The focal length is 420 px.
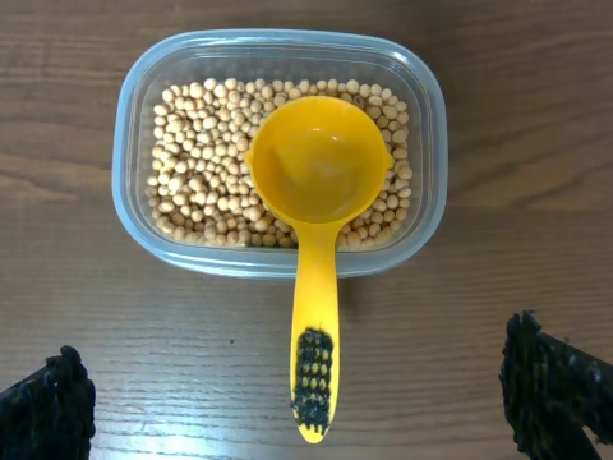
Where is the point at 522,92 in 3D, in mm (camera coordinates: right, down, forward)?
(147, -93, 289)

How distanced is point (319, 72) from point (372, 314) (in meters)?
0.15

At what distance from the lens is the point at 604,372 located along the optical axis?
0.07 meters

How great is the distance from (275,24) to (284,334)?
206 millimetres

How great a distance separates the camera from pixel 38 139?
0.26m

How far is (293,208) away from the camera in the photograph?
20.0cm

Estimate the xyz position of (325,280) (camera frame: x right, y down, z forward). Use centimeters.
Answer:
(0.8, 2.2, 18.6)

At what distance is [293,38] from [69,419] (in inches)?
7.21

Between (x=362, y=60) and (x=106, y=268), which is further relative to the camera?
(x=106, y=268)

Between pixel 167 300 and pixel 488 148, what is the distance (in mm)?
233

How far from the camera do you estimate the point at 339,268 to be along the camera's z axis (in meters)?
0.19

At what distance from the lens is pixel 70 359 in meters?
0.09

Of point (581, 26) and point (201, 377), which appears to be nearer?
point (201, 377)

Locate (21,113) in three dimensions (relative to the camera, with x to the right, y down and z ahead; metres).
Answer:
(-0.191, -0.078, 0.263)

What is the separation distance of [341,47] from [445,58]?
11.5 centimetres

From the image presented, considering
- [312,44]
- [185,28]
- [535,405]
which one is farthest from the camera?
[185,28]

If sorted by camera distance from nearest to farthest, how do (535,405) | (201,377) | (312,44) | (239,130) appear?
(535,405) → (312,44) → (239,130) → (201,377)

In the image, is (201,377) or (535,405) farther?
(201,377)

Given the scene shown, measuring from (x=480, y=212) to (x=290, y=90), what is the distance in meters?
0.15

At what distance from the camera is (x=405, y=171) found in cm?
21.5

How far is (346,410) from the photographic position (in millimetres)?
259

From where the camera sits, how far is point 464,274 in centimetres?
27.3

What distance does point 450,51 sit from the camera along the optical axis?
0.943 ft
